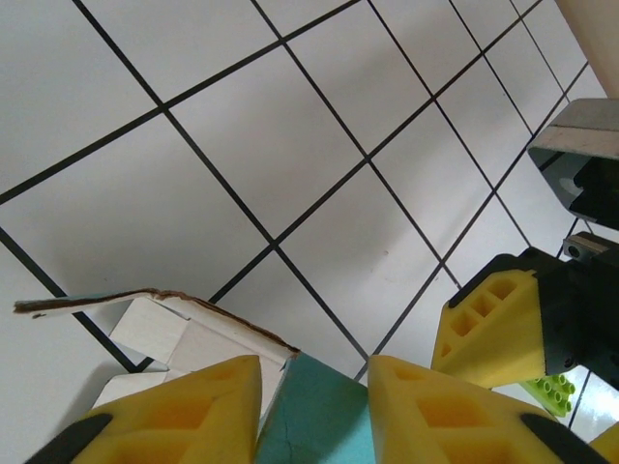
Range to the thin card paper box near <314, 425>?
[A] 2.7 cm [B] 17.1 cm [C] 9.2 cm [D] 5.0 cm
C
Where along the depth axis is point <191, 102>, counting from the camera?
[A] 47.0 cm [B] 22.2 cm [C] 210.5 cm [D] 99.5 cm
B
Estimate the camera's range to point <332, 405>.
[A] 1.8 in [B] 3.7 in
B
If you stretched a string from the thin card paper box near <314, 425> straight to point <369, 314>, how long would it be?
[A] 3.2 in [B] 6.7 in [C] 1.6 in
B
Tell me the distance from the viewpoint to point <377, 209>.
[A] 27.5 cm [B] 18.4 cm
A
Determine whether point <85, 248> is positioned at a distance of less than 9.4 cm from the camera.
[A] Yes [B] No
B
